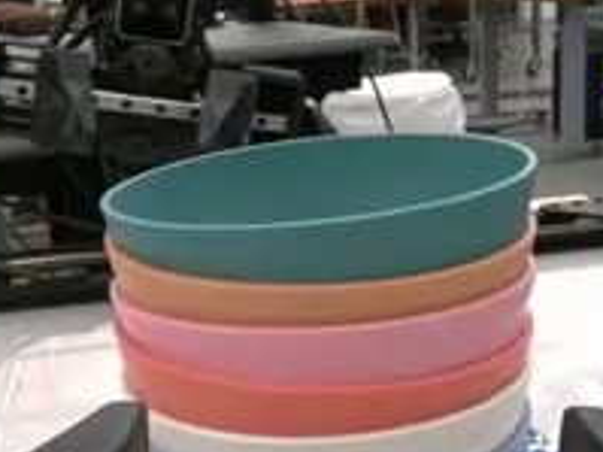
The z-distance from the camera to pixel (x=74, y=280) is 77 centimetres.
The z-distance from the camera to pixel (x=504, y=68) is 488 centimetres.
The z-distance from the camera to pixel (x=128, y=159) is 57 centimetres.
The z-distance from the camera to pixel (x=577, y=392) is 57 centimetres.
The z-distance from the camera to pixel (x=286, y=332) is 27 centimetres.
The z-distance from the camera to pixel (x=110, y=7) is 56 centimetres.
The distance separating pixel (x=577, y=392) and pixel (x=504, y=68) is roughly 447 centimetres.
